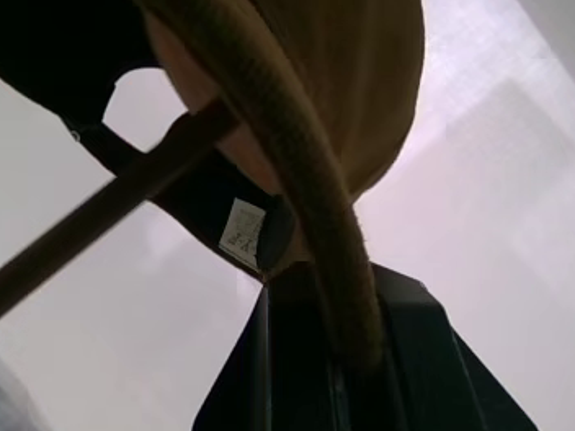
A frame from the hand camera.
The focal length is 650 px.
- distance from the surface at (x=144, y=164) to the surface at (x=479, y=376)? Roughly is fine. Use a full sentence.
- The 3D distance between the surface at (x=144, y=164) and the surface at (x=479, y=376) comes to 6 cm.
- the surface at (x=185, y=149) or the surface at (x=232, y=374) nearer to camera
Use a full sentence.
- When the surface at (x=185, y=149) and the surface at (x=232, y=374) are compared by distance to the camera, the closer is the surface at (x=232, y=374).
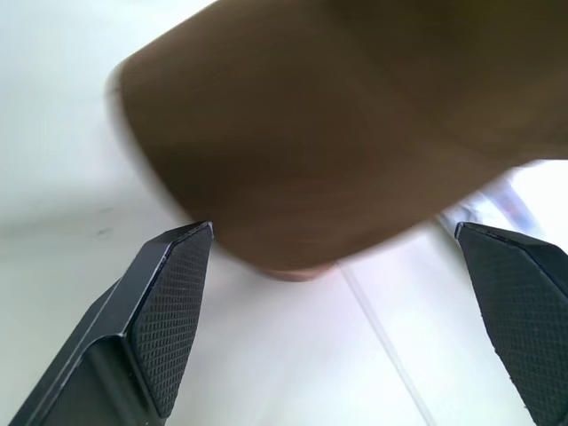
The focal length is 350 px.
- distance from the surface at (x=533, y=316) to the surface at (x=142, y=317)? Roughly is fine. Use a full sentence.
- The 3D distance between the surface at (x=533, y=316) and the surface at (x=142, y=317) comes to 7 cm.
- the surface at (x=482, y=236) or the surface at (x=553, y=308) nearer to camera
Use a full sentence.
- When the surface at (x=482, y=236) and the surface at (x=553, y=308) are compared by distance to the camera, the closer is the surface at (x=553, y=308).
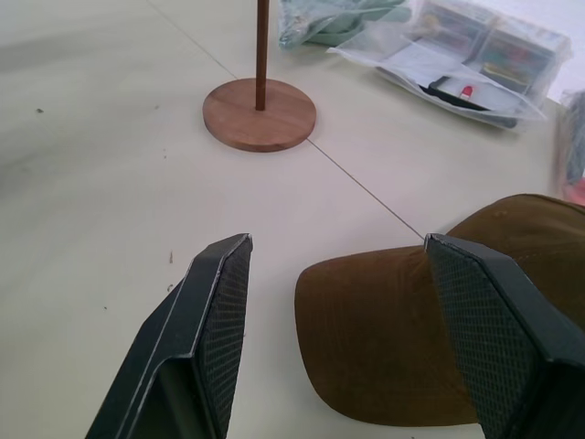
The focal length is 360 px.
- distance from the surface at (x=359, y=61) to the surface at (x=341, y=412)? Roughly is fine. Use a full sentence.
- The 3D distance between the surface at (x=359, y=61) and the surface at (x=341, y=412) comes to 47 cm.
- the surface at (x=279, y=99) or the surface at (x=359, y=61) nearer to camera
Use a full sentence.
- When the surface at (x=279, y=99) and the surface at (x=359, y=61) are compared by distance to the camera, the closer is the surface at (x=279, y=99).
